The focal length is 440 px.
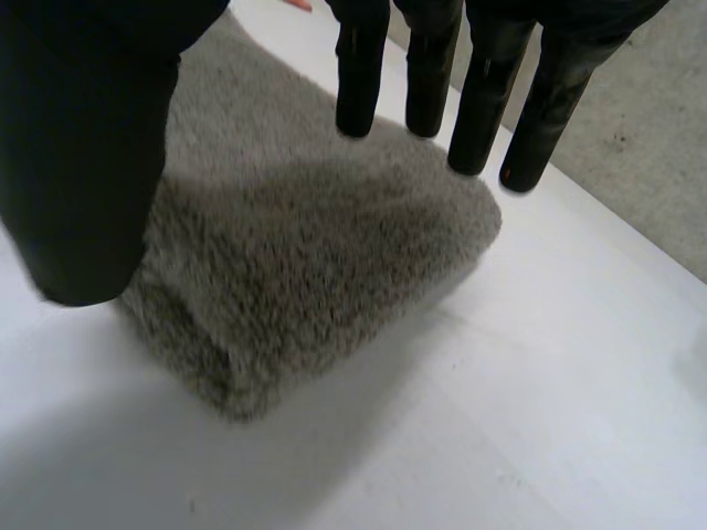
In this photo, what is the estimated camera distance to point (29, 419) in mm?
102

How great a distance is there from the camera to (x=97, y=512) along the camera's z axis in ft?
0.315

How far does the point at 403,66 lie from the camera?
1.972 feet

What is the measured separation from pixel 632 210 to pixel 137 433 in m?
0.652

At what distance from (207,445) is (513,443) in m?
0.120

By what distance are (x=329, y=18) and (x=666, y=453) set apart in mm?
594

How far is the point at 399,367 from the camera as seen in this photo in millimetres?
173

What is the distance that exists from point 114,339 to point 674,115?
2.144ft

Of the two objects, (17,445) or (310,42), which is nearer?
(17,445)

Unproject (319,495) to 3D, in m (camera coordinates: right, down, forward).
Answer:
(-0.008, 0.066, 0.122)

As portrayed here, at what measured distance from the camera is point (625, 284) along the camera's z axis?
381mm

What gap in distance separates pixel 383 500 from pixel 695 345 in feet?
1.159

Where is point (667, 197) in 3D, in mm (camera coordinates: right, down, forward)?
(410, -83, 556)

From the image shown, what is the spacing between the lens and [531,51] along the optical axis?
1.996 ft

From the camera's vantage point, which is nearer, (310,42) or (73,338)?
(73,338)

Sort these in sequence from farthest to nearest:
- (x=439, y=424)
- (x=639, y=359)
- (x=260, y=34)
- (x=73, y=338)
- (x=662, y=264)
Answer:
(x=662, y=264)
(x=260, y=34)
(x=639, y=359)
(x=439, y=424)
(x=73, y=338)

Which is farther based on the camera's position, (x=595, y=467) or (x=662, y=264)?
(x=662, y=264)

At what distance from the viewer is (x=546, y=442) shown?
0.183 metres

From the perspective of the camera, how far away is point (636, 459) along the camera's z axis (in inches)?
8.03

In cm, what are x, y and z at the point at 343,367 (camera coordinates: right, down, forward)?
(-0.2, 3.9, 15.9)

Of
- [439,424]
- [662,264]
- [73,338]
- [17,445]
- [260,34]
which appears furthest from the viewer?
[662,264]

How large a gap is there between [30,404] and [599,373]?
0.260 meters

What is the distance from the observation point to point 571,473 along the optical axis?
0.579ft
